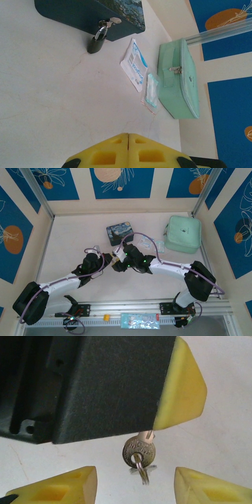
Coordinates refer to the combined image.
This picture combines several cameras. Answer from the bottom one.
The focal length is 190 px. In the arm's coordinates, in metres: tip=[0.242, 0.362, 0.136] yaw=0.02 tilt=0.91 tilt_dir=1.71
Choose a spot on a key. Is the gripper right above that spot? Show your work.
Key: at (138, 449)
Where the gripper would land: (152, 487)
Error right in the image ≈ 0.000 m
Error up in the image ≈ 0.015 m
Image right, in the arm's axes = (cos(yaw), sin(yaw)) = (cos(0.02), sin(0.02)) = (1.000, 0.020)
Image up, in the arm's axes = (-sin(yaw), cos(yaw)) = (-0.020, 1.000)
Move = error right · image right + error up · image up = 0.000 · (1.000, 0.020) + 0.015 · (-0.020, 1.000) = (0.000, 0.015) m
Goal = tip + move = (0.242, 0.362) + (0.000, 0.015) = (0.242, 0.377) m
Distance to move = √(0.000² + 0.015²) = 0.015 m
Lined up (within 0.02 m)? 0.015 < 0.02, so yes
